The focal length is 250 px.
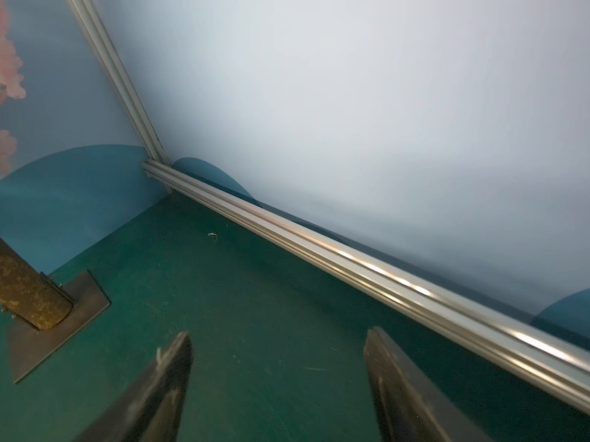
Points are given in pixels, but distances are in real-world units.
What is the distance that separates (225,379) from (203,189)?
346 millimetres

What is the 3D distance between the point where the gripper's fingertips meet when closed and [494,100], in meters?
0.225

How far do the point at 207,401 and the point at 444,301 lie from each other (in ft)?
0.967

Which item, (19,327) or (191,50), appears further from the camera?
(19,327)

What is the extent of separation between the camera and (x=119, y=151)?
1.991 ft

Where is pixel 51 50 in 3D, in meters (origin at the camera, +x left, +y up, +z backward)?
(0.504, 0.329, -0.453)

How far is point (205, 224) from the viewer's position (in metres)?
0.578

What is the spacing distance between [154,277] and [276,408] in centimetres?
32.6

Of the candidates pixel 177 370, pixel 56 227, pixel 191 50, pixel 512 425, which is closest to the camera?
pixel 177 370

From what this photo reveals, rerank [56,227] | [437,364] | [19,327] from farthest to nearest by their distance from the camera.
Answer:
[56,227] > [19,327] > [437,364]

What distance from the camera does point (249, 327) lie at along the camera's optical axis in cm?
37.2

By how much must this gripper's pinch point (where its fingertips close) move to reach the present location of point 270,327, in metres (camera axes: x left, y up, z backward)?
(0.030, -0.098, -0.271)

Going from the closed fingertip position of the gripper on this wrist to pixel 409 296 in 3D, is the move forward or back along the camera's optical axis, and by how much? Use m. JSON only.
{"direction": "forward", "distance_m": 0.186}

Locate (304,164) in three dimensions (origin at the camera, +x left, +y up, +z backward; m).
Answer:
(-0.013, 0.077, -0.354)

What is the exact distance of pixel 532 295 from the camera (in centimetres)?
26.0

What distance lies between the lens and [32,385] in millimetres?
351

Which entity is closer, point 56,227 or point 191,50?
point 191,50

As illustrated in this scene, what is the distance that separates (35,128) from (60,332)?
0.395 m

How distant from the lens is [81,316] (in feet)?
1.395

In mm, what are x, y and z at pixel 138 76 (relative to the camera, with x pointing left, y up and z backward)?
(356, 307, -518)

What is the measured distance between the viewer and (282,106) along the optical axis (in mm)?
321

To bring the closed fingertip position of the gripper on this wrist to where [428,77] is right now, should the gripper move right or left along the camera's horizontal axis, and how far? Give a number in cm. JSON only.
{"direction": "right", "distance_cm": 11.7}

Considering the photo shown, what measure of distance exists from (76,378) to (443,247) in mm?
524

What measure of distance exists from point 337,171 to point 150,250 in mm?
452

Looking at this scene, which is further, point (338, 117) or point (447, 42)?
point (338, 117)

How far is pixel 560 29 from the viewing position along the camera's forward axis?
0.515 feet

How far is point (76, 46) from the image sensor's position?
0.482m
